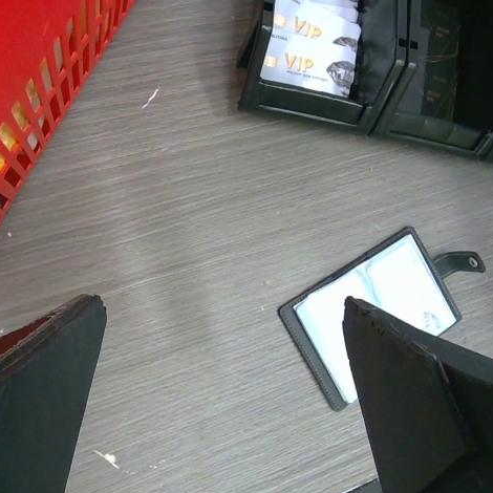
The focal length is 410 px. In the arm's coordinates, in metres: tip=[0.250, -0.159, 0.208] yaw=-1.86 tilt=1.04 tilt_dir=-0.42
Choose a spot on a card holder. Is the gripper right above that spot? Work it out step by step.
Card holder: pixel (444, 264)
Going straight down, the gripper lands at: (171, 310)
Gap right in the picture ≈ 0.259 m
Gap up in the picture ≈ 0.044 m
Picture right, in the arm's axes = (cos(yaw), sin(yaw)) = (cos(-1.86), sin(-1.86)) = (-0.285, -0.958)
Picture up, in the arm's axes = (-sin(yaw), cos(yaw)) = (0.958, -0.285)
Move = gap right × picture right + gap up × picture up = 0.259 × (-0.285, -0.958) + 0.044 × (0.958, -0.285) = (-0.032, -0.261) m
New position = tip + move = (0.250, -0.159) + (-0.032, -0.261) = (0.218, -0.420) m
Distance to move = √((-0.032)² + (-0.261)²) = 0.263 m
Lined up (within 0.02 m)? 0.263 ≥ 0.02, so no
